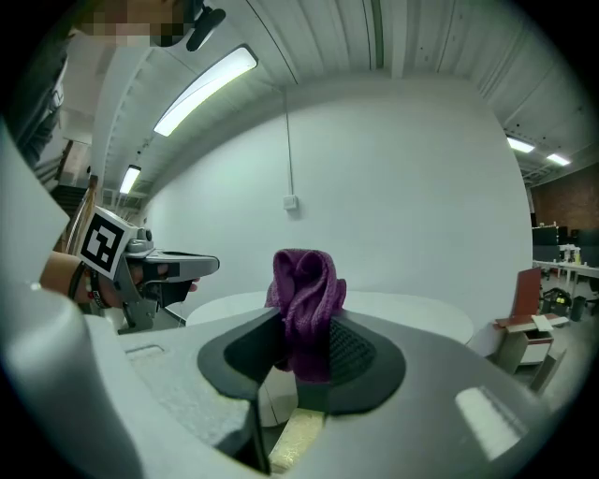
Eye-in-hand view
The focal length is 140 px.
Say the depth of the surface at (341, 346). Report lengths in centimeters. 7 cm.
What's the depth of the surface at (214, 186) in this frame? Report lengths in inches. 48 in.
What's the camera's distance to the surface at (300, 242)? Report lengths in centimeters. 90 cm.
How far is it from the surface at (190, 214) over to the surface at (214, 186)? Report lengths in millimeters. 492 mm.
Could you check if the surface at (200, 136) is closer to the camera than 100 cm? No.
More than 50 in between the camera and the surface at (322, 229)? No.
